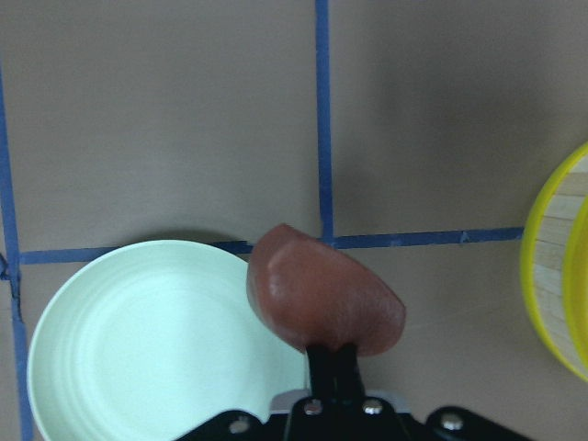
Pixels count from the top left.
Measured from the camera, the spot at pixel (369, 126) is 13 in away.
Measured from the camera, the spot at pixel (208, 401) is 13 in away.
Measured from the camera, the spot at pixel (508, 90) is 13 in away.
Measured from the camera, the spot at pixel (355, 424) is 4 in away.
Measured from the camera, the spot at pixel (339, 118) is 13 in away.
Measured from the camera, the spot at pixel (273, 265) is 6 in away.
